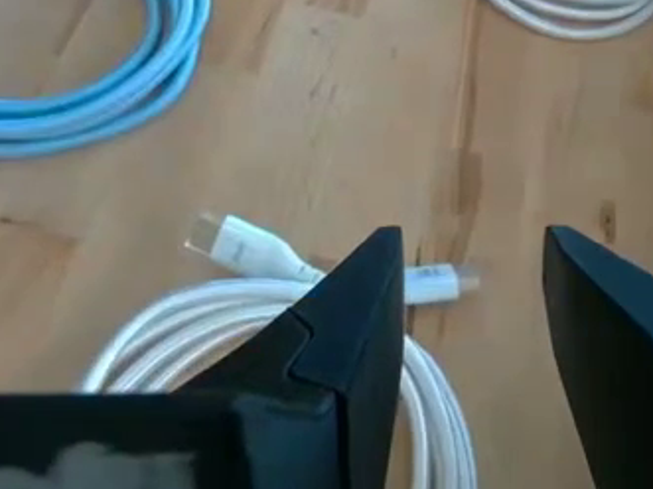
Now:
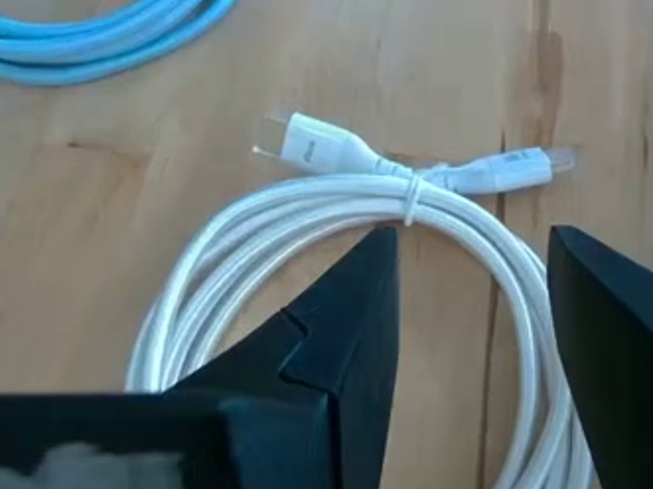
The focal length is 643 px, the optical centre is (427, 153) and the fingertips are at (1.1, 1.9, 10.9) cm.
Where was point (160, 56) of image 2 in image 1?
[101, 141]
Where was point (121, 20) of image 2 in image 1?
[68, 104]
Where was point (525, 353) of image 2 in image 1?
[419, 463]
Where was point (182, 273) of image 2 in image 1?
[107, 359]
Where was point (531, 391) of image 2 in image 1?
out of view
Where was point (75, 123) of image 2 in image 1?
[9, 199]
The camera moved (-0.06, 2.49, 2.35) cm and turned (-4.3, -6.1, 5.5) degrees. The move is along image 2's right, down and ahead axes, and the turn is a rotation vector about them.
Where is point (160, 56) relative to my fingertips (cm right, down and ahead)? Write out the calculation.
Same point in image 1: (101, 141)
Lens distortion: small
With the camera's turn undone = (101, 141) rotated by (4.3, 6.1, -5.5) degrees = (180, 121)
Shift in y = 121 - 56 = 65 px
Pixels from centre = 121 - 153 = -32 px
Depth = (focal length · move down - pixels from centre · move ahead) / shift = (643 · 2.49 - (-32) · 2.35) / 65 = (1601.07 - (-75.2)) / 65 = 1676.27 / 65 = 25.8 cm
Right of the camera = (x - centre x) · depth / focal length = (160 - 427) · 25.8 / 643 = -10.7 cm
Down from the camera = (y - centre y) · depth / focal length = (56 - 153) · 25.8 / 643 = -3.9 cm
From the fingertips = (right, down, depth) - fingertips = (-10.7, -3.9, 25.8) - (1.1, 1.9, 10.9) = (-11.8, -5.8, 14.9) cm
Would the fingertips close on that exact spot? no
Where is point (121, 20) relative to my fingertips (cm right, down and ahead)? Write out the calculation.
Same point in image 1: (68, 104)
Lens distortion: small
With the camera's turn undone = (68, 104) rotated by (4.3, 6.1, -5.5) degrees = (146, 89)
Shift in y = 89 - 20 = 69 px
Pixels from centre = 89 - 153 = -64 px
Depth = (focal length · move down - pixels from centre · move ahead) / shift = (643 · 2.49 - (-64) · 2.35) / 69 = (1601.07 - (-150.4)) / 69 = 1751.47 / 69 = 25.4 cm
Right of the camera = (x - centre x) · depth / focal length = (121 - 427) · 25.4 / 643 = -12.1 cm
Down from the camera = (y - centre y) · depth / focal length = (20 - 153) · 25.4 / 643 = -5.3 cm
From the fingertips = (right, down, depth) - fingertips = (-12.1, -5.3, 25.4) - (1.1, 1.9, 10.9) = (-13.2, -7.2, 14.5) cm
Would the fingertips close on that exact spot? no
